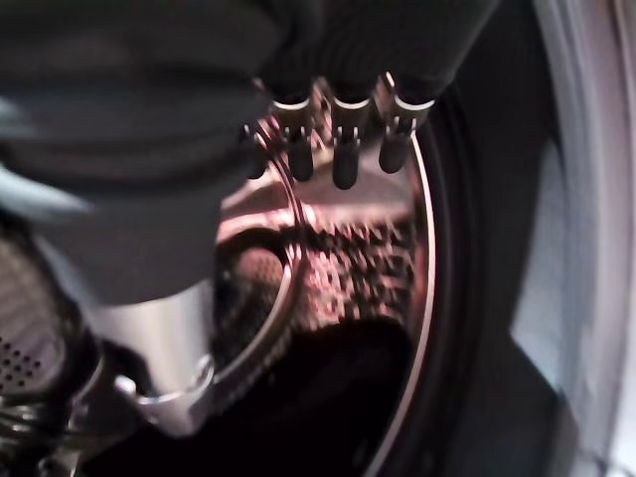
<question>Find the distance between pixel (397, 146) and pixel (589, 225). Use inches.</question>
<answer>Close to 3.6 inches.</answer>
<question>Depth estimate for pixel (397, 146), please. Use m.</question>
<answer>0.130 meters.</answer>
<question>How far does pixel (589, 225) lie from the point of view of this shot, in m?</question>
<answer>Its depth is about 0.135 meters.</answer>
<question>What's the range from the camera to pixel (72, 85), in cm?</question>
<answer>About 4.5 centimeters from the camera.</answer>
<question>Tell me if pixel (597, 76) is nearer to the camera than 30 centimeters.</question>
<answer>yes</answer>
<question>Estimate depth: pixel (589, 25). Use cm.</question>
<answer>That's 11.8 centimeters.</answer>
